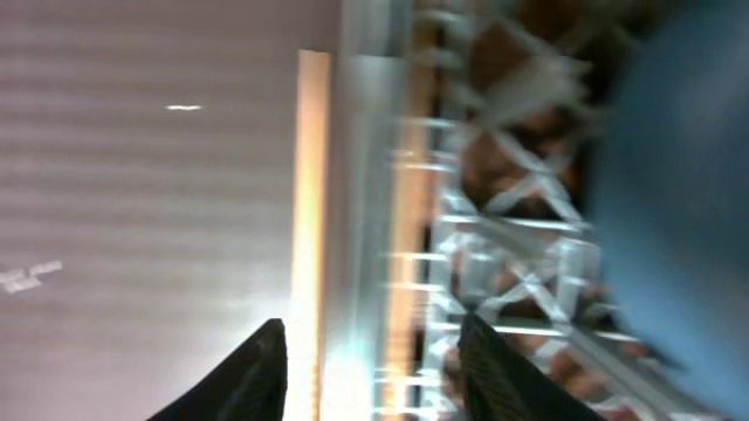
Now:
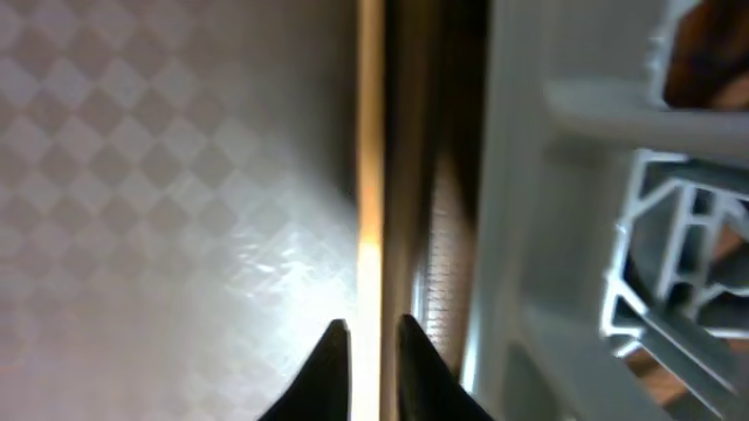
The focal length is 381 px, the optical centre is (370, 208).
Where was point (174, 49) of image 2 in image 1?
[197, 156]
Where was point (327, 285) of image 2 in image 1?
[278, 303]
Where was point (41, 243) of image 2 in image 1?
[93, 270]
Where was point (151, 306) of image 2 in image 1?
[159, 316]
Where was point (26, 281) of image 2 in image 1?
[77, 296]
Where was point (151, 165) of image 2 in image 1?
[173, 221]
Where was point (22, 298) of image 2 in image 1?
[72, 308]
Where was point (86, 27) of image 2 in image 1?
[147, 142]
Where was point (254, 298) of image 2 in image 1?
[229, 311]
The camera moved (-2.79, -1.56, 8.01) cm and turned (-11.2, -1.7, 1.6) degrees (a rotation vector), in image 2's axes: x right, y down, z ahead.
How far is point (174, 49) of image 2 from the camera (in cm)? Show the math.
In image 1: (197, 156)
Lens distortion: small
Without the rotation = (197, 156) rotated by (11.2, 1.7, -1.6) degrees = (200, 83)
Disparity in y = 83 - 49 = 34 px
Pixels from centre = 83 - 208 = -125 px
Depth = (focal length * move down - pixels from centre * move ahead) / disparity = (381 * (-1.56) - (-125) * 8.01) / 34 = (-594.36 - (-1001.25)) / 34 = 406.89 / 34 = 12.0 cm
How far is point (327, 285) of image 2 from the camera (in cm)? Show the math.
In image 1: (278, 303)
Lens distortion: small
Without the rotation = (278, 303) rotated by (11.2, 1.7, -1.6) degrees = (294, 229)
Disparity in y = 229 - 285 = -56 px
Pixels from centre = 229 - 208 = 21 px
Depth = (focal length * move down - pixels from centre * move ahead) / disparity = (381 * (-1.56) - 21 * 8.01) / (-56) = (-594.36 - 168.21) / (-56) = -762.57 / (-56) = 13.6 cm
